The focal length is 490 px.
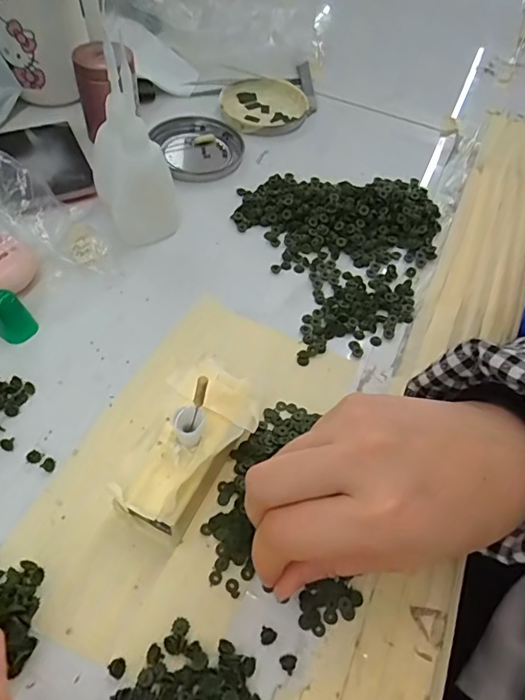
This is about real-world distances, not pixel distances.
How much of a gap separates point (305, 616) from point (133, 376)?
15.3 centimetres

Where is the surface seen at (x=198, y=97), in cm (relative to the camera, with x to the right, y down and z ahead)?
(-6.1, -24.1, 47.0)

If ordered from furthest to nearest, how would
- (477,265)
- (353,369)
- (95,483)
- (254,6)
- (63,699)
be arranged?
1. (254,6)
2. (477,265)
3. (353,369)
4. (95,483)
5. (63,699)

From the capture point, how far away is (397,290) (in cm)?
33.9

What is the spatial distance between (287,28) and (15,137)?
304 mm

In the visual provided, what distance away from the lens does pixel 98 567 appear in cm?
22.4

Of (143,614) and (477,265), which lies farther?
(477,265)

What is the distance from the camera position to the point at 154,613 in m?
0.21

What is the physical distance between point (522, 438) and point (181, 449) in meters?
0.15

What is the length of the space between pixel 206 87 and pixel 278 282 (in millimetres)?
250

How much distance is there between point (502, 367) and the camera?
21.5cm

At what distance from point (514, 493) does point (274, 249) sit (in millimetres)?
221

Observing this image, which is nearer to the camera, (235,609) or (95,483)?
(235,609)

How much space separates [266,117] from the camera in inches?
17.93

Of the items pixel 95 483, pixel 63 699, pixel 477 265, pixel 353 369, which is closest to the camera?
pixel 63 699

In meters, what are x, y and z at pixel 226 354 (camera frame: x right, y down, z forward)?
(-0.021, 0.003, 0.294)

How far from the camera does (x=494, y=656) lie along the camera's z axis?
0.34 meters

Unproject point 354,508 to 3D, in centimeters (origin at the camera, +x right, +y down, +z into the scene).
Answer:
(3.3, 5.7, 17.8)

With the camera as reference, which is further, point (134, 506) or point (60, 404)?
point (60, 404)

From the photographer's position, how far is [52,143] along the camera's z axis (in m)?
0.39

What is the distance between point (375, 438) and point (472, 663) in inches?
10.28

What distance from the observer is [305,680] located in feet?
0.68

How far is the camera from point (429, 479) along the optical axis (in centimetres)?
18.1
